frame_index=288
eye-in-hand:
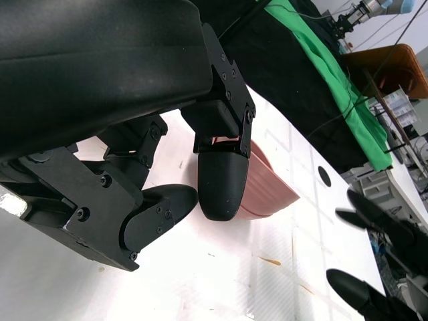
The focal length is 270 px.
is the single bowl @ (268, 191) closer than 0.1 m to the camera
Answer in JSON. {"value": false}
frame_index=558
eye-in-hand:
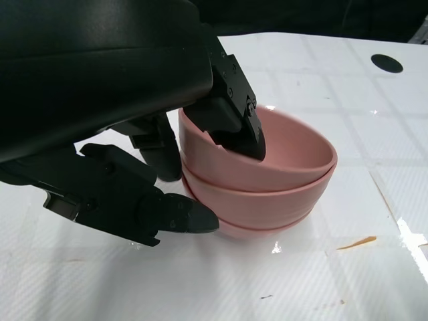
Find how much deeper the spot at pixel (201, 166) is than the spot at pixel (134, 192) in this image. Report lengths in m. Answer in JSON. {"value_m": 0.053}
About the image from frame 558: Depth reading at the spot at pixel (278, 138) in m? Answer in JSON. {"value_m": 0.222}
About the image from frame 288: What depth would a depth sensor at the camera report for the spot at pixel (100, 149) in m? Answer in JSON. {"value_m": 0.252}
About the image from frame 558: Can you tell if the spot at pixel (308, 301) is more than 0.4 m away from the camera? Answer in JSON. {"value": false}
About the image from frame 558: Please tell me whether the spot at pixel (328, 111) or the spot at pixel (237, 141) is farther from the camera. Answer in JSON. {"value": "spot at pixel (328, 111)"}
